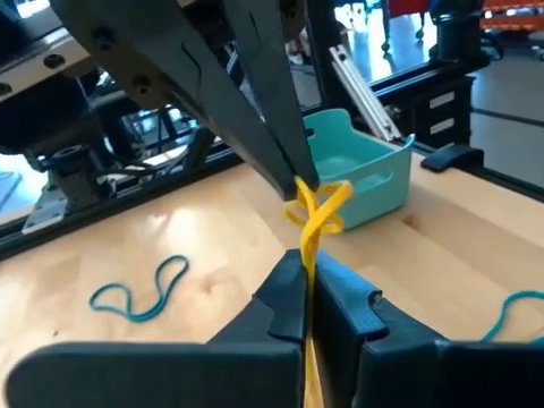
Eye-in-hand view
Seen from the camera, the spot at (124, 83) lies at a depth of 4.9 in.
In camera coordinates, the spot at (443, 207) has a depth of 12.0 in.
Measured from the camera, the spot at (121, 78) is 4.9 in away.
